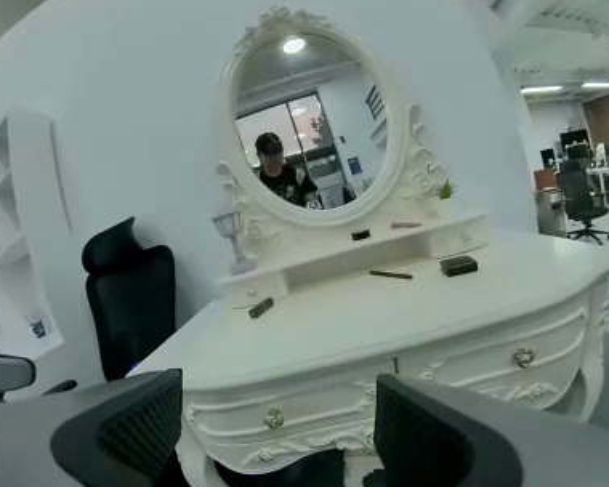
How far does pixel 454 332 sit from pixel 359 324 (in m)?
0.15

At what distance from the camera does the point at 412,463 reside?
5.7 centimetres

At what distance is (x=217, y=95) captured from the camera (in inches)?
26.00

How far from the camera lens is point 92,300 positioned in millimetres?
780

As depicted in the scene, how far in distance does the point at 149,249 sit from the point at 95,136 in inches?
23.91

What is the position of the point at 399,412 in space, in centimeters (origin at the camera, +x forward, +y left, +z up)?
(6.9, -3.3, -5.6)

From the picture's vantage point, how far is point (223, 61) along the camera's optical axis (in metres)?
0.71

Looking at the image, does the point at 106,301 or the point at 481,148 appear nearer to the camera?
the point at 481,148

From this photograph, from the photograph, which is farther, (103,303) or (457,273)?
(103,303)

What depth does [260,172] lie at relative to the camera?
71.1cm

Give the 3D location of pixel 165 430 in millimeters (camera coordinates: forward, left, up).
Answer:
(61, 46, -63)

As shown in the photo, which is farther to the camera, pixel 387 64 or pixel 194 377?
pixel 387 64

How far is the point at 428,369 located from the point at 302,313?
263mm

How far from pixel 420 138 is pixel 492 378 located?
2.002 ft

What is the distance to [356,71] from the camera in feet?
2.19

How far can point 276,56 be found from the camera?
2.207 feet

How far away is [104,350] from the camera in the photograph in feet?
2.43
